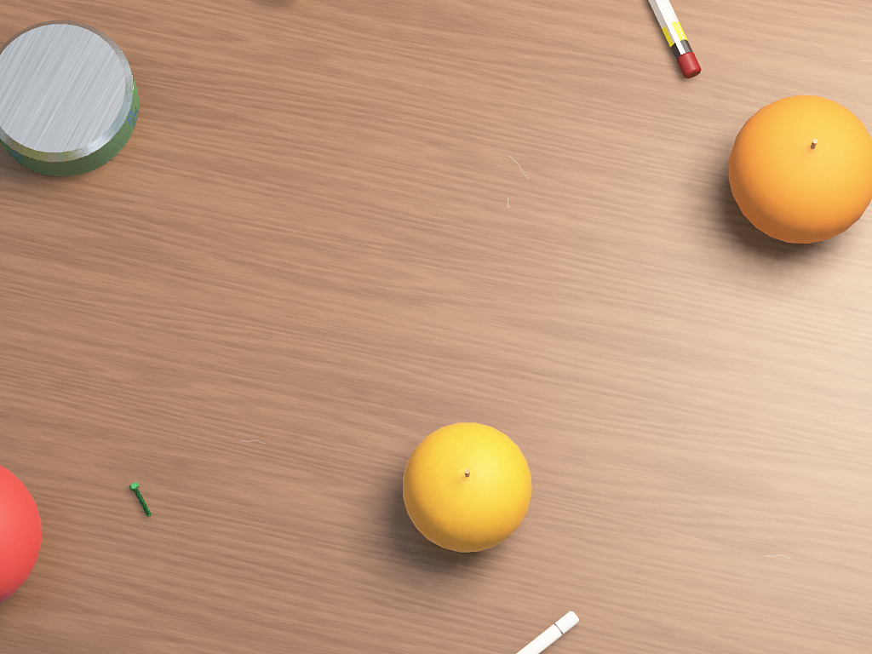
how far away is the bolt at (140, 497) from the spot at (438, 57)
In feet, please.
1.0

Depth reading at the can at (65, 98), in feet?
4.7

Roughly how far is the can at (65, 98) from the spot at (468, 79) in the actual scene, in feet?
0.8

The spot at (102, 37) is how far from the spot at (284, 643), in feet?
1.2

